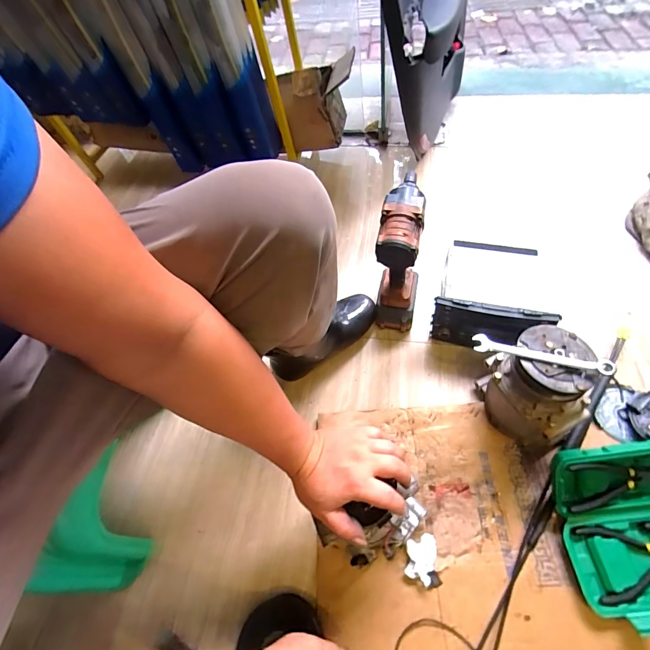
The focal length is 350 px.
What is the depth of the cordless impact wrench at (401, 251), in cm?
68.2
